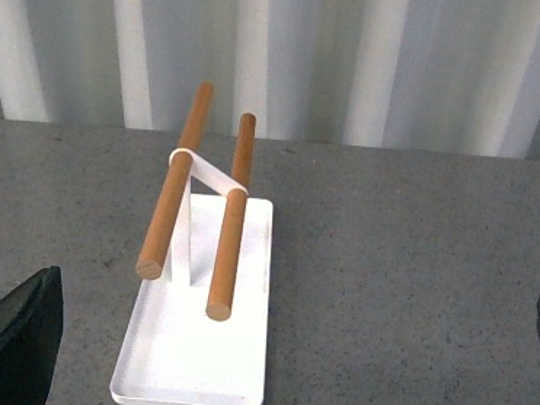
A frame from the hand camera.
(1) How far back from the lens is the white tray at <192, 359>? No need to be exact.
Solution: 43 cm.
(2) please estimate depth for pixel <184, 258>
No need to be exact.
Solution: 47 cm.
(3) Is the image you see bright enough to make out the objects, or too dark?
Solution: Bright enough
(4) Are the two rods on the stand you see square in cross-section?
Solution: No, they're round.
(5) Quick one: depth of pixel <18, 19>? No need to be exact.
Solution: 63 cm.
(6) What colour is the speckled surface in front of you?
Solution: The speckled surface is grey.
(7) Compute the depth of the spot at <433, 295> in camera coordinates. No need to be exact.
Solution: 51 cm.
